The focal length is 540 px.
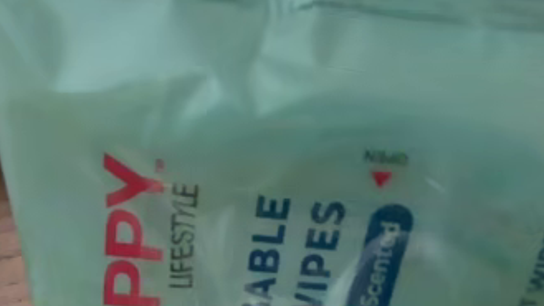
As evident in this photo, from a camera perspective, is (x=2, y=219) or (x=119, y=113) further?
(x=2, y=219)

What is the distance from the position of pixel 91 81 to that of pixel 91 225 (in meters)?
0.02

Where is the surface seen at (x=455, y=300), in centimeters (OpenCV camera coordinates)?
(2.1, 1.7, 6.6)

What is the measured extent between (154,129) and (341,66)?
0.02 m

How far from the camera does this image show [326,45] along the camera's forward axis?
2.20 inches

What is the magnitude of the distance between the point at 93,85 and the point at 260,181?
0.02 m

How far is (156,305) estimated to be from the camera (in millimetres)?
64

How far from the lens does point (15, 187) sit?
0.06 meters

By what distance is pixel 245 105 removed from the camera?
5.5 cm

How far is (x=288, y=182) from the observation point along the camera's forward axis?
0.190ft

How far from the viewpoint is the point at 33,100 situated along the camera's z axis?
0.05 metres

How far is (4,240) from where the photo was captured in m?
0.09

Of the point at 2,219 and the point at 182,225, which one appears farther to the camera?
the point at 2,219

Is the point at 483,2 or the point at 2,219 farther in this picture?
the point at 2,219

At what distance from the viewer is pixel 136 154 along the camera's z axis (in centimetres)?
5.6

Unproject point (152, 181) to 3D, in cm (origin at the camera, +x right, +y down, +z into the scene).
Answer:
(-1.3, 0.3, 5.7)

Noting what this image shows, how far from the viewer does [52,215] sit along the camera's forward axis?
0.194 ft

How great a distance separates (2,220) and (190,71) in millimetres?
54

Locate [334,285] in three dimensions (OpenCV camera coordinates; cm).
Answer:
(0.7, 1.5, 6.4)
